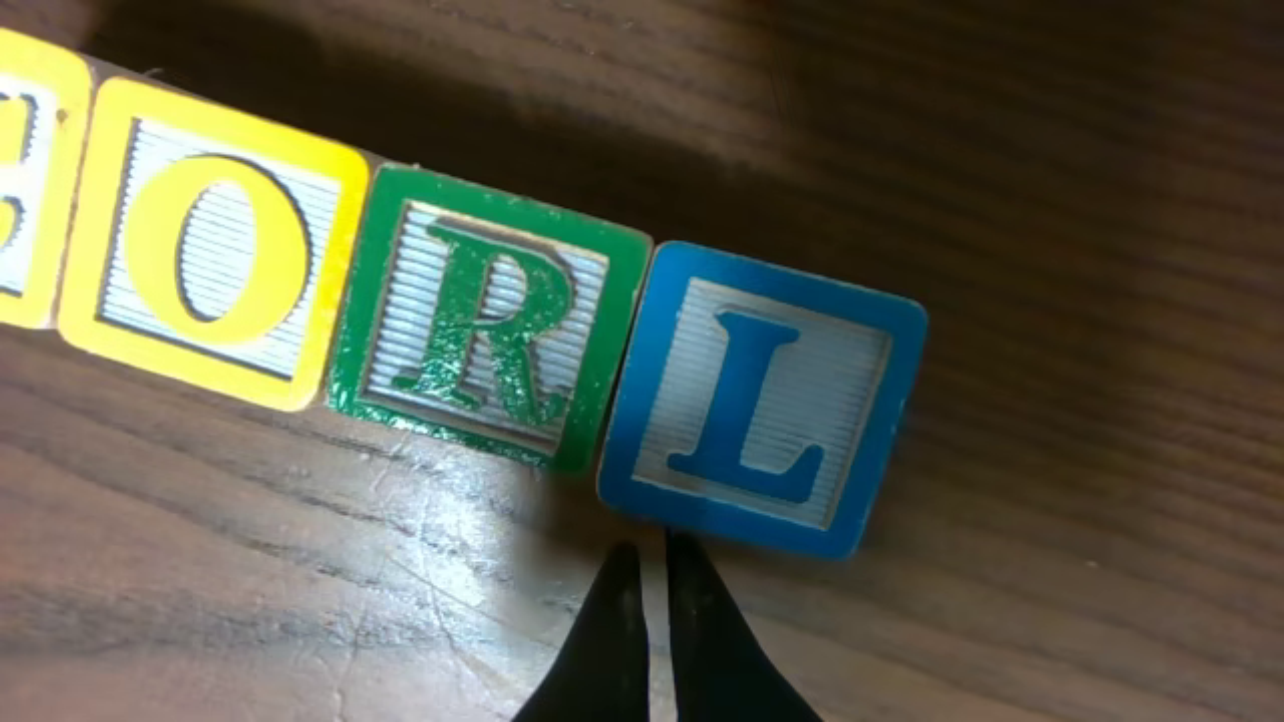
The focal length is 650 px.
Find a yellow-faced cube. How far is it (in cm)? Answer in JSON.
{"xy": [221, 201], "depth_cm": 7.0}
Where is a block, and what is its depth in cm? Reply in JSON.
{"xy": [773, 349], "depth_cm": 7.0}
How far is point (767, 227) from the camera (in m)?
0.097
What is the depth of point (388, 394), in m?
0.072
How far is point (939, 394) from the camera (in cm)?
10.1
